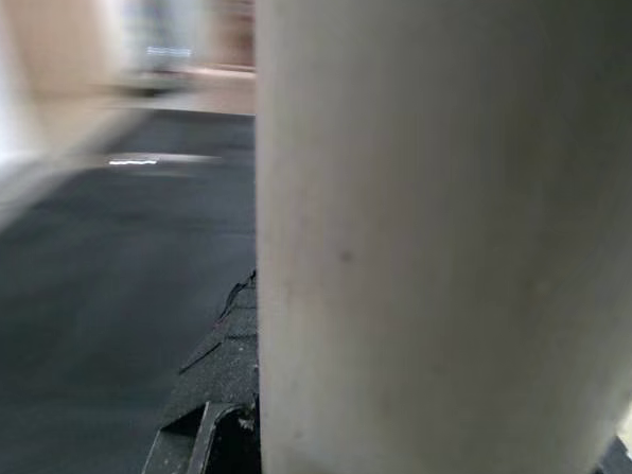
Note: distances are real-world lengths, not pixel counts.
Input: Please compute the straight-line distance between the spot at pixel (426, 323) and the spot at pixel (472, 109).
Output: 2.4 centimetres
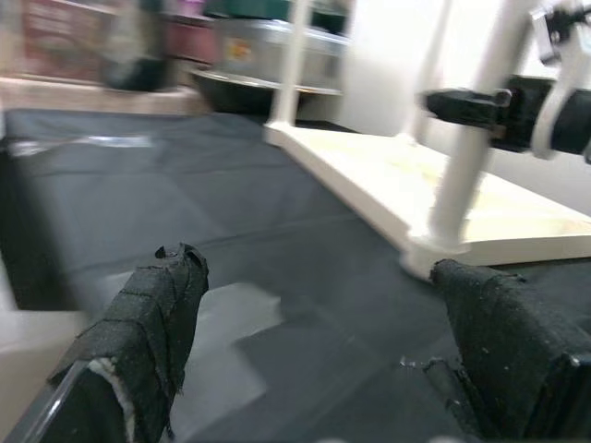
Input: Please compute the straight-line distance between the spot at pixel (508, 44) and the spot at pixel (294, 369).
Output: 26.5 centimetres
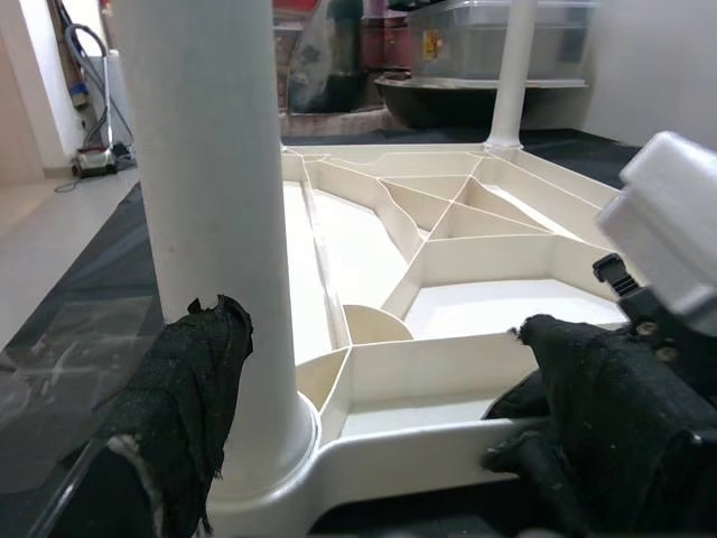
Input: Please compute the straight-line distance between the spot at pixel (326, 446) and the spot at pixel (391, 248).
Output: 21.5 centimetres
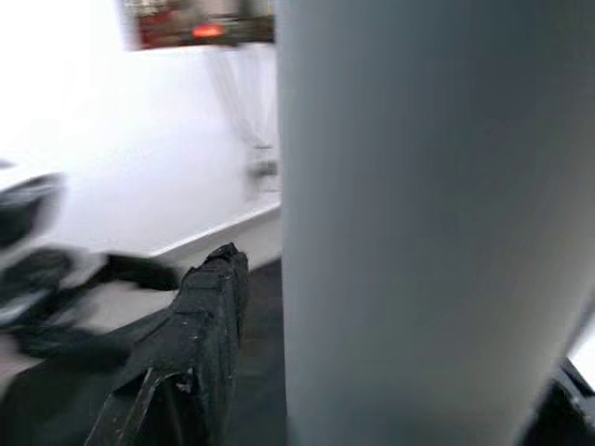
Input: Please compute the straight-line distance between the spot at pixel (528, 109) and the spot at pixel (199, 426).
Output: 6.6 centimetres
